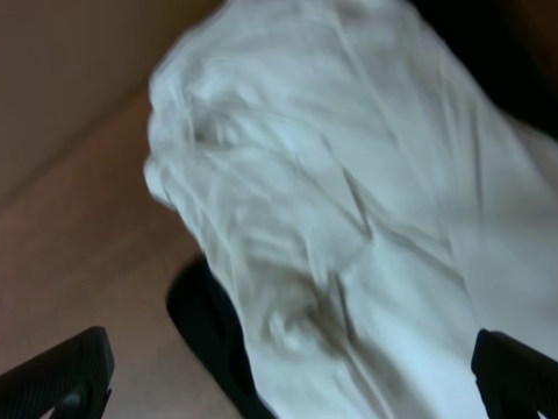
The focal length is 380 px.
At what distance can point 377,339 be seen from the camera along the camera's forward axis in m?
0.165

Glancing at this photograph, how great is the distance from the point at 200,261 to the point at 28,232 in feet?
0.594

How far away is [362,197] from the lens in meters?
0.188

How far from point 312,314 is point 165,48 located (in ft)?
0.780

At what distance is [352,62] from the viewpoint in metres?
0.187

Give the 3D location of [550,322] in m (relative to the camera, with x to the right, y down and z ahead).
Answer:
(0.106, 0.044, 0.140)

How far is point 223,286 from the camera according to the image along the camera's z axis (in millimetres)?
207

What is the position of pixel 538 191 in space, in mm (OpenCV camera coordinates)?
(108, -7, 149)

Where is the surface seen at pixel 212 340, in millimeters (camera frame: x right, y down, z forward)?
(-37, 73, 212)

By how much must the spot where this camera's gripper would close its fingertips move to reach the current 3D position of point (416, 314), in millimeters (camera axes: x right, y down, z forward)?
(55, 11, 65)

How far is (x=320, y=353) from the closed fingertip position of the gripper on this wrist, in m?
0.078

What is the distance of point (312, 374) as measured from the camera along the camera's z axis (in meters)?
0.167

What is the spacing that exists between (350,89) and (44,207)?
0.264 m

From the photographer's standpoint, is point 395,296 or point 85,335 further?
point 395,296

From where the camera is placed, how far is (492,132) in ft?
0.528

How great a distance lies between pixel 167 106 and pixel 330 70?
11.8 cm

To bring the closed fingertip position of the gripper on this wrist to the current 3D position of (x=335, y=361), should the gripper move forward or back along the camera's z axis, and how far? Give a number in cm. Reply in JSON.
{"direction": "forward", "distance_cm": 6.9}

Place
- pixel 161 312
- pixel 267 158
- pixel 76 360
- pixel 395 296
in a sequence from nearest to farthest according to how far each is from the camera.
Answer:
pixel 76 360
pixel 395 296
pixel 267 158
pixel 161 312

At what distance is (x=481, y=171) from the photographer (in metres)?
0.158

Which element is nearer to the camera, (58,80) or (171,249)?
(171,249)

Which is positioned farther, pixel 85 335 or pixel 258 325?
pixel 258 325

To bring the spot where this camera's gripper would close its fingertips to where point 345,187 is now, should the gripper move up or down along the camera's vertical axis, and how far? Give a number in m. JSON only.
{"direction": "up", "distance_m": 0.046}

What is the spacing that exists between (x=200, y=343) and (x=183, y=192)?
92 mm

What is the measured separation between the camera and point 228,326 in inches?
8.07

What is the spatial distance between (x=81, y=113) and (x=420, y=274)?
0.282 metres

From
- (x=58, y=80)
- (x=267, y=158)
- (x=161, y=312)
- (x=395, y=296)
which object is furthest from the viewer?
(x=58, y=80)

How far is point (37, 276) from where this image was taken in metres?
0.294
